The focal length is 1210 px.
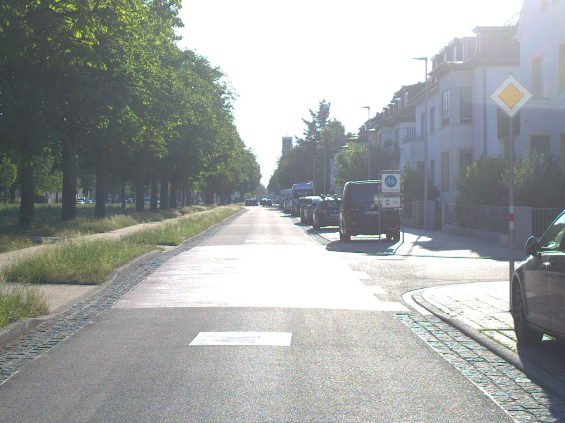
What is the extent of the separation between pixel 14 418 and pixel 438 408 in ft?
9.38

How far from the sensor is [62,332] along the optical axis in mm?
13202

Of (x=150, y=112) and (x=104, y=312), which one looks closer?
(x=104, y=312)

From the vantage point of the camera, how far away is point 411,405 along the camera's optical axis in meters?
8.49

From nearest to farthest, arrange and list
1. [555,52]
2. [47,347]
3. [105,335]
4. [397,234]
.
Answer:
[47,347] < [105,335] < [397,234] < [555,52]

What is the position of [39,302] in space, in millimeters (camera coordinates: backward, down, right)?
(-14674, 1103, -2954)

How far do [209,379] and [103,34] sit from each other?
28.6 m

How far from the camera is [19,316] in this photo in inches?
522

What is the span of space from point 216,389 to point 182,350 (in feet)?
7.38

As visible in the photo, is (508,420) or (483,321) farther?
(483,321)

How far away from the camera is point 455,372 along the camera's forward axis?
10178 mm

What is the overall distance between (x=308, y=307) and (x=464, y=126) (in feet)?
136

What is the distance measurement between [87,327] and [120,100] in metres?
28.5

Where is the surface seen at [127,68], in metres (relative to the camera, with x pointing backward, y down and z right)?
(-42.20, -4.96, -5.42)

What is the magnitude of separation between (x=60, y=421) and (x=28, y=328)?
5390 mm

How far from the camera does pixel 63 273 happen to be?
20.4 meters

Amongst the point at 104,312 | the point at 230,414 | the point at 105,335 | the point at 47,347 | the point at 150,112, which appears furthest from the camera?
the point at 150,112

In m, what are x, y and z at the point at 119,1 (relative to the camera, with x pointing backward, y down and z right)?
(-34.29, -5.93, -4.63)

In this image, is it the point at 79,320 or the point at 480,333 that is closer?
the point at 480,333

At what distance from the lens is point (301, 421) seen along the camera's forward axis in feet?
25.4

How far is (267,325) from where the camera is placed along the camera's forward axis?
550 inches

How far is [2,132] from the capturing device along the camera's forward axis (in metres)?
41.7

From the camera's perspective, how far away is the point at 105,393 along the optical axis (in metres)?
8.86
